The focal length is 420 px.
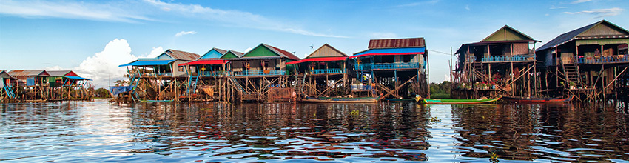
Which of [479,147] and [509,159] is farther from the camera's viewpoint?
[479,147]

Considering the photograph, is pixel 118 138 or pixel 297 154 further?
pixel 118 138

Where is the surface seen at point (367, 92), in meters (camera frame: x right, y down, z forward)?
(5.47, 1.11, 43.75)

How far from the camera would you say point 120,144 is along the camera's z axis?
12320mm

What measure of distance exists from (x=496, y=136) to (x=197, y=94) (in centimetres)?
4096

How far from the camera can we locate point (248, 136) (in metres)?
13.9

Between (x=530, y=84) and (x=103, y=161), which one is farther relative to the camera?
(x=530, y=84)

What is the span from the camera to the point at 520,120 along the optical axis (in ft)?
62.3

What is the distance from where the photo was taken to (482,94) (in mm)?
40969

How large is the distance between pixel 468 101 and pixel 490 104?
190 cm

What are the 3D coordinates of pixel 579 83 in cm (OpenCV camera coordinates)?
(2466, 17, 3944)

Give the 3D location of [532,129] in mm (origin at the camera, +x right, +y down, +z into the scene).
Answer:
(7883, 1727, 15305)

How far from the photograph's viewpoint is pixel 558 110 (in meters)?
26.6

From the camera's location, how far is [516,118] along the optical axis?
797 inches

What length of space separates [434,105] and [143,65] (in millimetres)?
34937

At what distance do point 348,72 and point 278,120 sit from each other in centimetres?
2784

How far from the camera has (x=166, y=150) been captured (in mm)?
11031

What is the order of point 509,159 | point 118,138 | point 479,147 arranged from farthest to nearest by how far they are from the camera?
1. point 118,138
2. point 479,147
3. point 509,159

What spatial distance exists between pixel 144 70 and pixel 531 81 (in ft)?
148

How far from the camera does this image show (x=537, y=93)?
44.7 meters

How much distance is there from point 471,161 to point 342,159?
2.79 m

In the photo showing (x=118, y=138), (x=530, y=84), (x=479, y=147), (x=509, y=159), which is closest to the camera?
(x=509, y=159)

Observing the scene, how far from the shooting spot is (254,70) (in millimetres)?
50312
